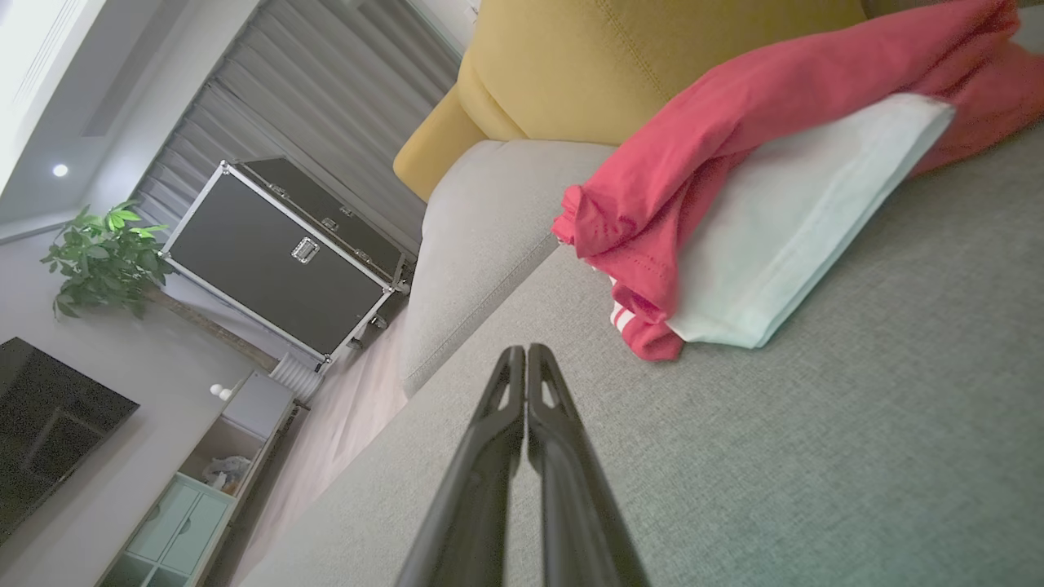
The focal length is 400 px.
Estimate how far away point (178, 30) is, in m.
2.638
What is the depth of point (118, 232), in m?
2.577
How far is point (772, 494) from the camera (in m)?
0.139
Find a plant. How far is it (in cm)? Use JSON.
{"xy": [102, 258], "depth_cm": 244.7}
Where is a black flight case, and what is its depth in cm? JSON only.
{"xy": [285, 252], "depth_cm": 244.6}
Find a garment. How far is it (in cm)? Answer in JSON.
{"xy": [767, 187], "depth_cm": 18.2}
